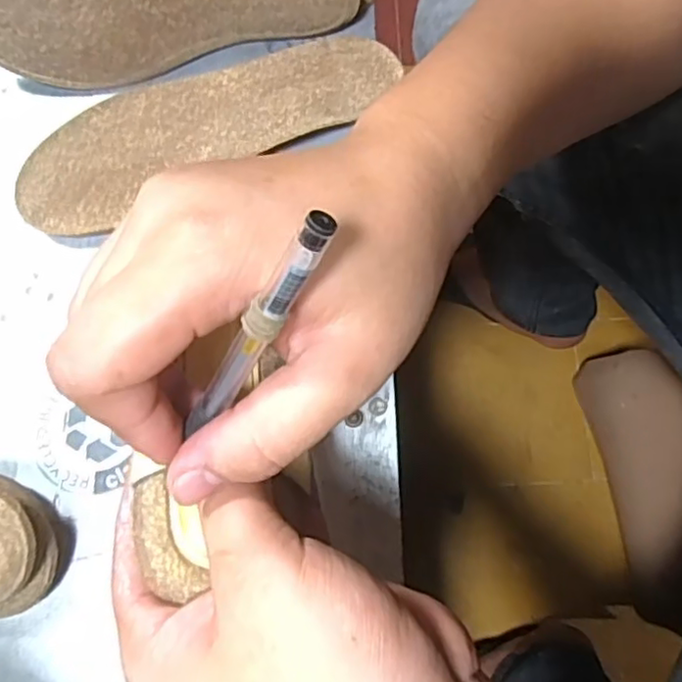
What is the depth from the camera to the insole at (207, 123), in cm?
39.9
